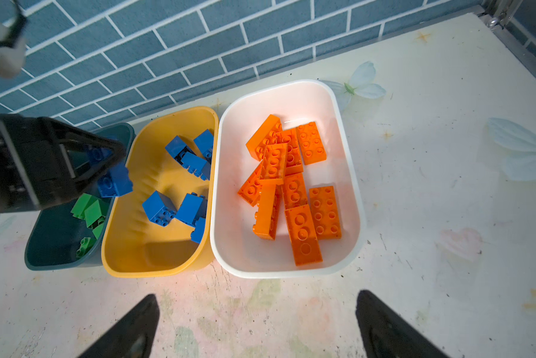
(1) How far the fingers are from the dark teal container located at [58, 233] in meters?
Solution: 0.442
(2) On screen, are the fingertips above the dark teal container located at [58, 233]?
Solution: no
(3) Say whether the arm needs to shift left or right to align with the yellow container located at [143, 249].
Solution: left
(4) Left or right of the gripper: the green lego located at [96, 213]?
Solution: left
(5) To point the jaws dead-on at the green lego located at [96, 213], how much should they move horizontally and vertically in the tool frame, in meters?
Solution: left: 0.274 and down: 0.110
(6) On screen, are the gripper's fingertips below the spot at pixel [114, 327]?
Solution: no
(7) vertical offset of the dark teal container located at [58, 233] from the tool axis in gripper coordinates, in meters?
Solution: down: 0.144
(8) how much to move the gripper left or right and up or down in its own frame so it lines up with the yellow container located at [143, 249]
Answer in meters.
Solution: left: 0.176 and down: 0.143
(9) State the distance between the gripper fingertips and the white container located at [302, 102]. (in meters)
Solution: 0.287
